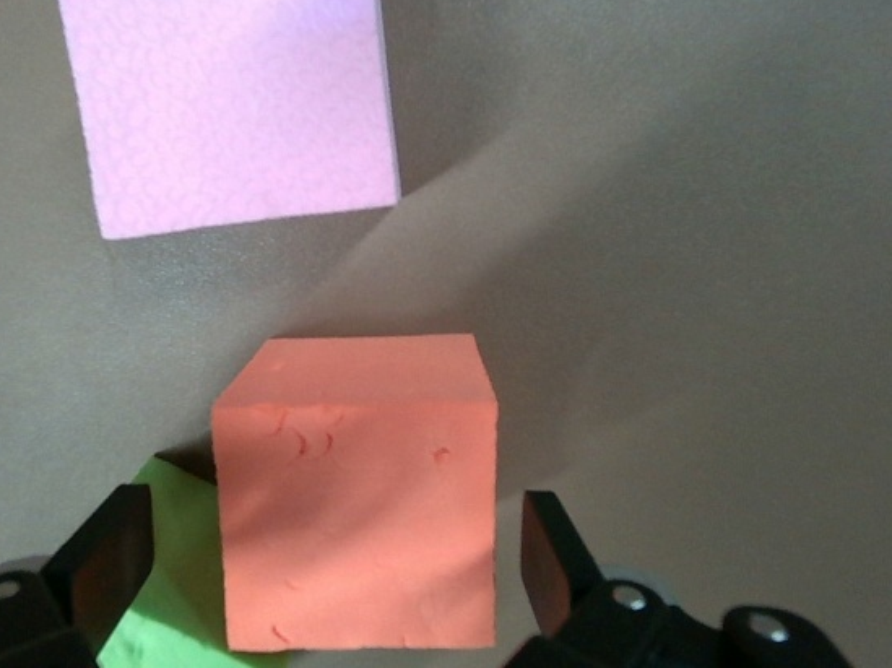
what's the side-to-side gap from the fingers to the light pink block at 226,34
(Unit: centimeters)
left by 1.8 cm
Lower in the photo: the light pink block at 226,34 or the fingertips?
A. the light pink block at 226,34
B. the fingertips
B
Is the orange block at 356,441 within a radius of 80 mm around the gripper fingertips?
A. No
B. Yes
B
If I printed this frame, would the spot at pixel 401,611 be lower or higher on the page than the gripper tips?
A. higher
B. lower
B
